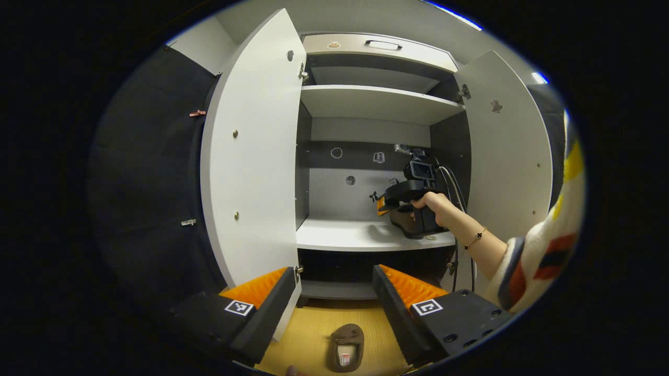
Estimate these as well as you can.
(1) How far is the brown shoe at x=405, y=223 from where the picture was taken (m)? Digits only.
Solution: 0.457
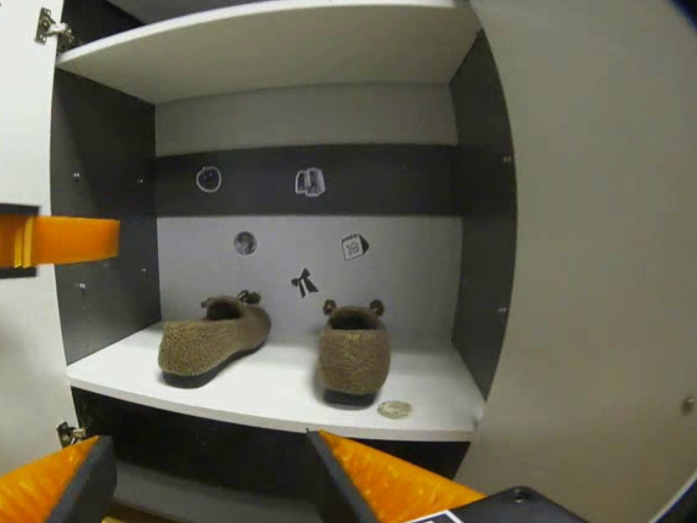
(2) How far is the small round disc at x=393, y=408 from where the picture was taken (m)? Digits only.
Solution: 0.369
